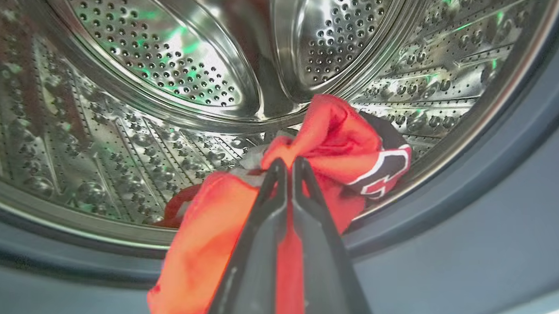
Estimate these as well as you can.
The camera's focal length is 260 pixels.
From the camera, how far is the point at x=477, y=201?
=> 139 millimeters
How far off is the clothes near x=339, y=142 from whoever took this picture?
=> 138 millimeters
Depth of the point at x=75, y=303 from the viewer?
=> 154 millimeters
